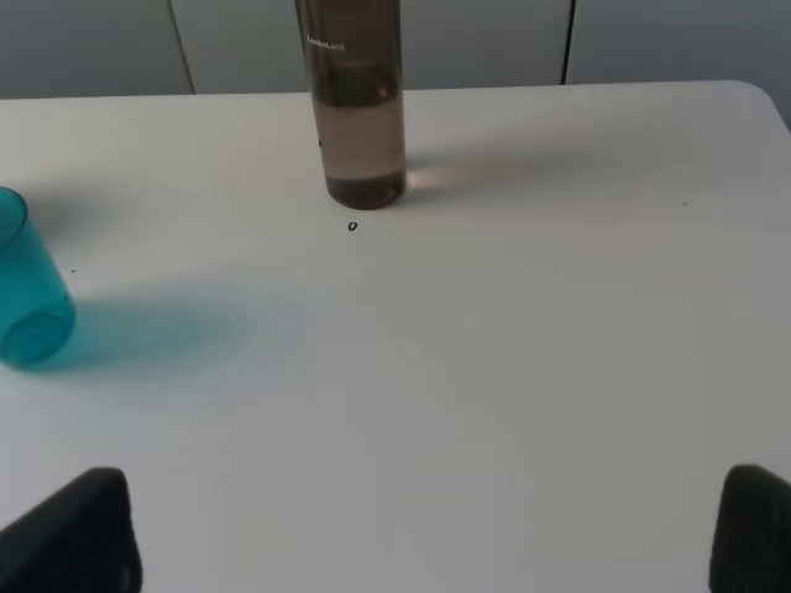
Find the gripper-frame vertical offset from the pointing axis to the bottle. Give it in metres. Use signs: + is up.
+0.001
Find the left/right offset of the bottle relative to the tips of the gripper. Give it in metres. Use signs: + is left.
+0.014
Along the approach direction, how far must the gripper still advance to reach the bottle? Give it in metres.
0.372
